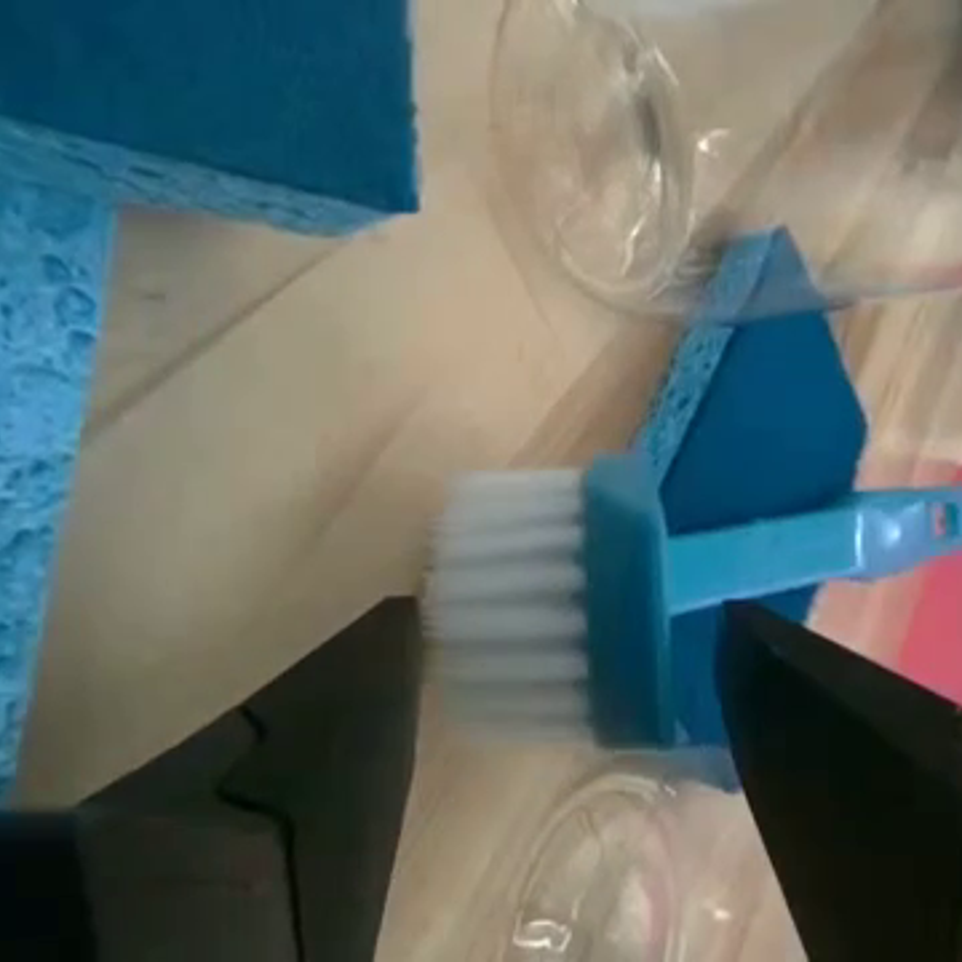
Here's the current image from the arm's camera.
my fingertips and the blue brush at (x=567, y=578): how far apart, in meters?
0.007 meters
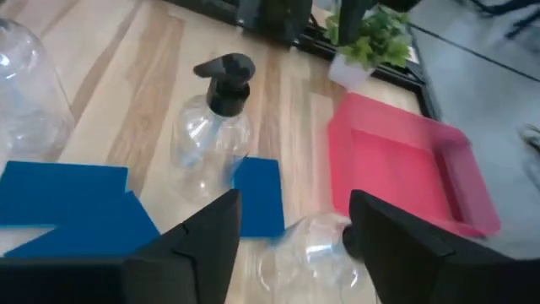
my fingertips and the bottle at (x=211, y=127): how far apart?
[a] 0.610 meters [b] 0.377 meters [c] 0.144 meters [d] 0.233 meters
c
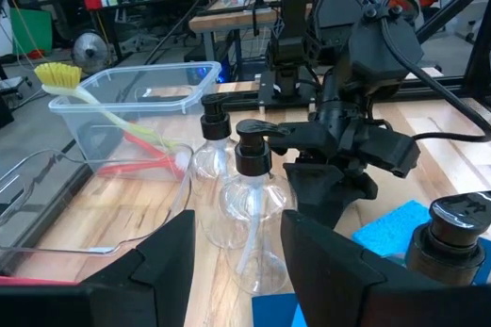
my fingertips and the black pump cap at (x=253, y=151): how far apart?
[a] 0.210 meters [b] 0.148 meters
b
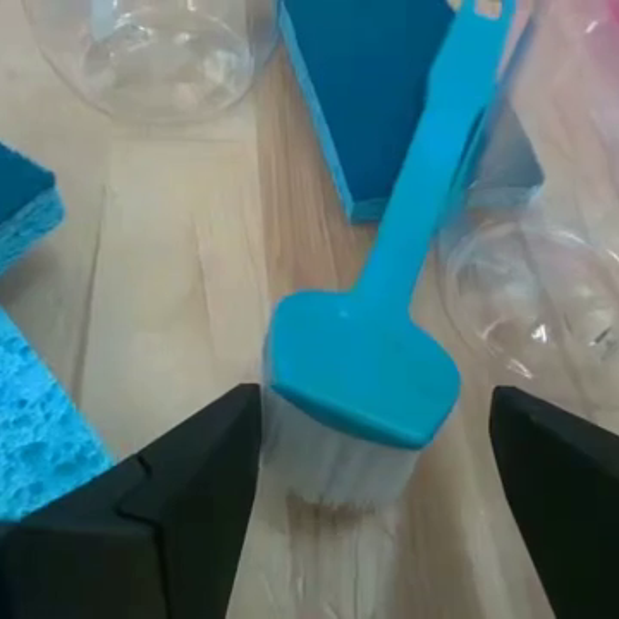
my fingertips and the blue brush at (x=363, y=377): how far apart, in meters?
0.008 meters
